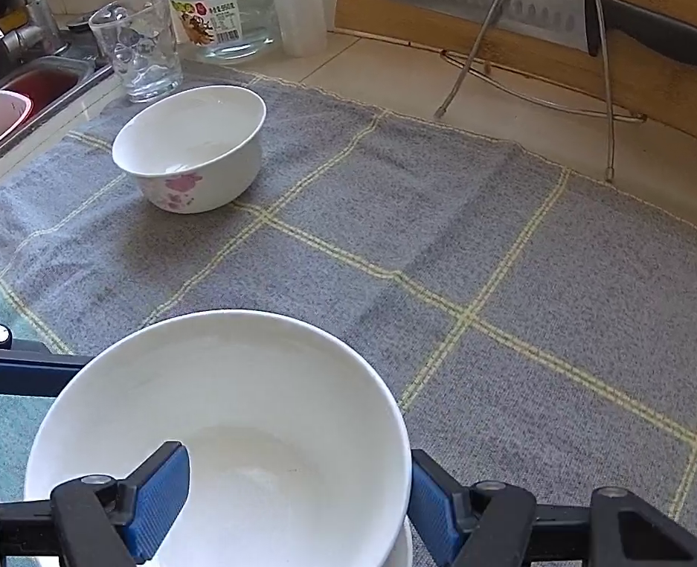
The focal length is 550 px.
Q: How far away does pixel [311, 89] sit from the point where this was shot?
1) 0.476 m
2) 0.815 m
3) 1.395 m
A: 1
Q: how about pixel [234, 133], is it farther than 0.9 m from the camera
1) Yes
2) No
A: 2
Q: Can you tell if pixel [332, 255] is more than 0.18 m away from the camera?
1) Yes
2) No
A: 1
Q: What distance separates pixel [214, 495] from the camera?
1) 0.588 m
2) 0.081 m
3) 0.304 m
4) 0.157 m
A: 4
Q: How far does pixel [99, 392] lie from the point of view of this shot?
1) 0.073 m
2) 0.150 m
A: 2
